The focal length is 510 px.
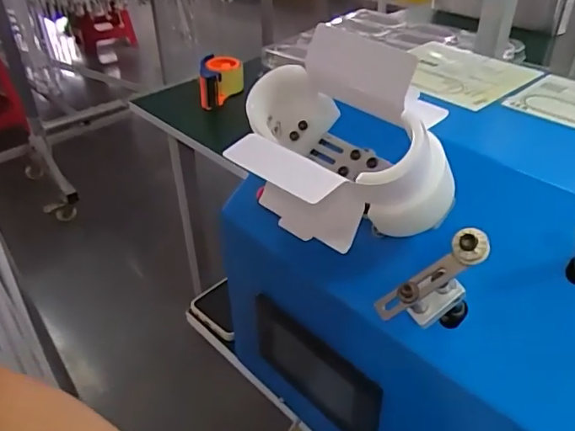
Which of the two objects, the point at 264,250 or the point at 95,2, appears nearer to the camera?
the point at 264,250

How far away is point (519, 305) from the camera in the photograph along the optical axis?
30.8 centimetres

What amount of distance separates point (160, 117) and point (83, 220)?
1.393 m

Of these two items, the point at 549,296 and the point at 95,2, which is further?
the point at 95,2

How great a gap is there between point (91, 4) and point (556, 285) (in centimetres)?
186.8

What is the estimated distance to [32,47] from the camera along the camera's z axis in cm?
196.9

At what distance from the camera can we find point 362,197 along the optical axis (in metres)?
0.296

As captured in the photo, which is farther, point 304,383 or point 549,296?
point 304,383

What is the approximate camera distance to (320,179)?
28.1 cm

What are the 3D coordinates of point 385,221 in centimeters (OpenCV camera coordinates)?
(5.9, 0.4, 30.7)

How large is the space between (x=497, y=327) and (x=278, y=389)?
0.265 m

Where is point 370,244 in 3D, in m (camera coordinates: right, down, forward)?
(0.059, 0.021, 0.365)

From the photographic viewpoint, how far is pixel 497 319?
313 mm

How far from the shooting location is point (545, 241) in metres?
0.312

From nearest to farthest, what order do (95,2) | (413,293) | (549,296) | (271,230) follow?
(413,293) → (549,296) → (271,230) → (95,2)

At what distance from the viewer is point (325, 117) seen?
1.213 ft

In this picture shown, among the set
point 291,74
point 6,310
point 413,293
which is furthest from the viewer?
point 6,310

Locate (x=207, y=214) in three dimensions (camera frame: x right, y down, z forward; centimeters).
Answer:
(-19.8, -0.3, 126.3)

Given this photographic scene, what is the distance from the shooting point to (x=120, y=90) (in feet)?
8.783

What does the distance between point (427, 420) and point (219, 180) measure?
33.23 inches

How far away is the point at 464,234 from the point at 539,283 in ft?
0.283

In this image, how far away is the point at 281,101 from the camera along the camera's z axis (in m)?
0.354

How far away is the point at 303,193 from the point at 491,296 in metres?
0.140
